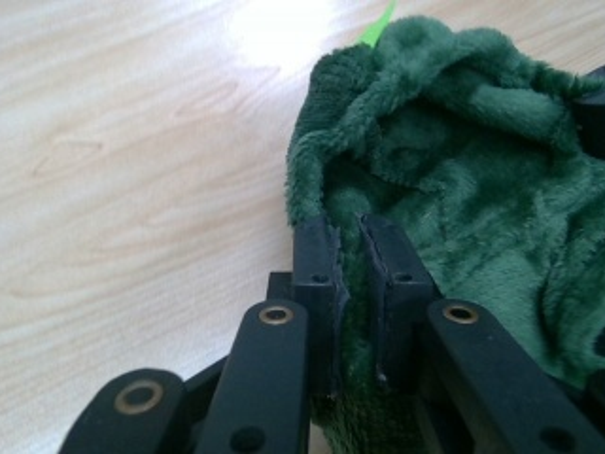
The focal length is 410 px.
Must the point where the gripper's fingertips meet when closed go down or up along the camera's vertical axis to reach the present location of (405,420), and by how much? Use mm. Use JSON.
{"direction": "down", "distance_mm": 33}

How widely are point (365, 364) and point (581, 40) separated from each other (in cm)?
26.2

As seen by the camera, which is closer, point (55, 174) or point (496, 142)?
point (496, 142)

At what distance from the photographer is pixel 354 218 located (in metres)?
0.116

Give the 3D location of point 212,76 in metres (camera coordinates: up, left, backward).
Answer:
(0.079, 0.047, -0.217)

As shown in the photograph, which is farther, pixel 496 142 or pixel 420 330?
pixel 496 142

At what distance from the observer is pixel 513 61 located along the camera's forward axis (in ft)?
0.434

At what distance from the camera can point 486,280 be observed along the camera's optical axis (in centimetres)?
12.9

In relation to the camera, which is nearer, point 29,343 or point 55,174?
point 29,343

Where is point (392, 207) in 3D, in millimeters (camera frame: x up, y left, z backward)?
(7, -31, -143)

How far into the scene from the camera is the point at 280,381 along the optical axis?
0.188 feet

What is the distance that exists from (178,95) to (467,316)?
0.184 metres

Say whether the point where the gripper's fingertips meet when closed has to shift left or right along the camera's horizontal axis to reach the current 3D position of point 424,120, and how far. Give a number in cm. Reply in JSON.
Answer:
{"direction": "right", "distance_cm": 3.1}

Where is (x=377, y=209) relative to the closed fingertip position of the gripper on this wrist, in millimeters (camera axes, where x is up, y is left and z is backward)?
(14, -15, -23)

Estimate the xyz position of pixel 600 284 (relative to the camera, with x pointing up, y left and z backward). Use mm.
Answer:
(-16, -82, -112)

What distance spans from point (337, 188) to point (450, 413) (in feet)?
0.234

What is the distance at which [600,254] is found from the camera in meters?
0.120

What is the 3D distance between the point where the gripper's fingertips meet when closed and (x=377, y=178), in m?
0.039

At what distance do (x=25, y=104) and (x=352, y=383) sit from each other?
0.209 metres

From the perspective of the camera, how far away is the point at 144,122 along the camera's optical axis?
200mm

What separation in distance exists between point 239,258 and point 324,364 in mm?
93

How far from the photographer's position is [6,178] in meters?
0.181

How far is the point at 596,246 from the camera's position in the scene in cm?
12.1

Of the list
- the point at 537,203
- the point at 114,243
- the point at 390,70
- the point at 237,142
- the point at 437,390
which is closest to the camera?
the point at 437,390

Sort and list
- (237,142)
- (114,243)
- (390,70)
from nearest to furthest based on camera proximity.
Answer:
(390,70) → (114,243) → (237,142)

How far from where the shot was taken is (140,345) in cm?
14.9
